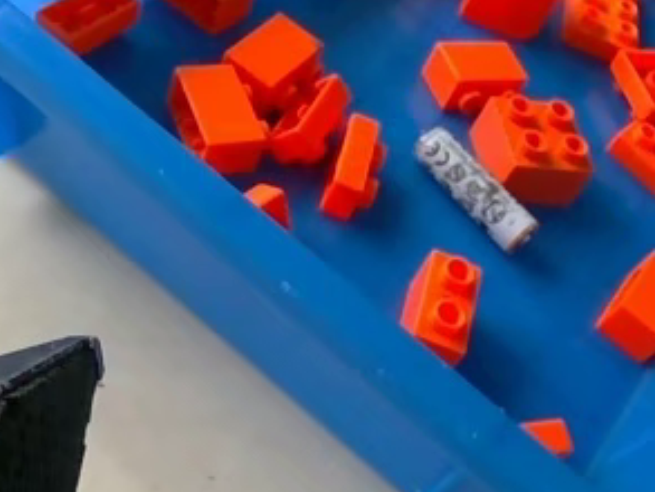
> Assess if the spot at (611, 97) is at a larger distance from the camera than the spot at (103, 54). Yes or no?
yes
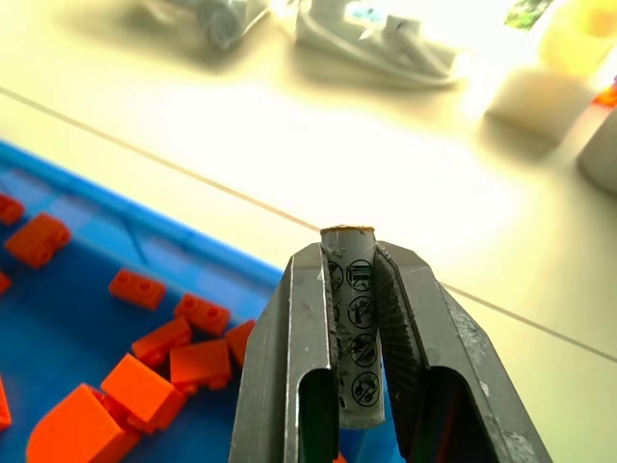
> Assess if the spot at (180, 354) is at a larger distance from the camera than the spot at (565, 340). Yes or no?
no
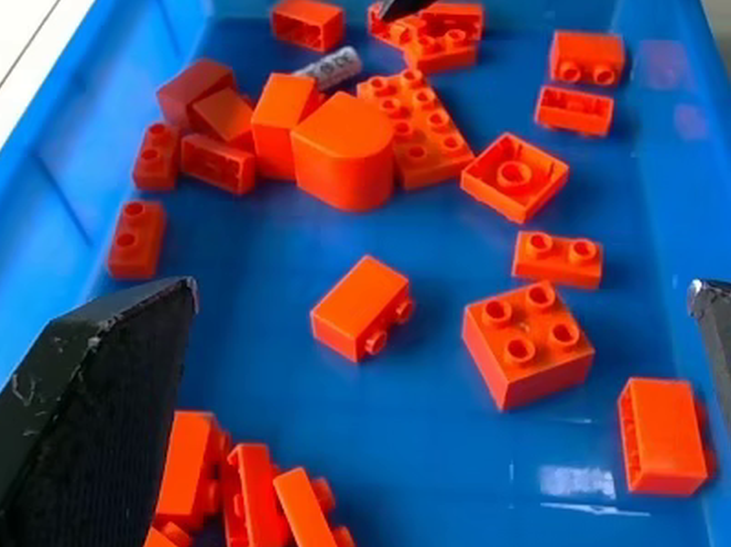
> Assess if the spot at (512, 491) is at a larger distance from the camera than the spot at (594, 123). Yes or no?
no
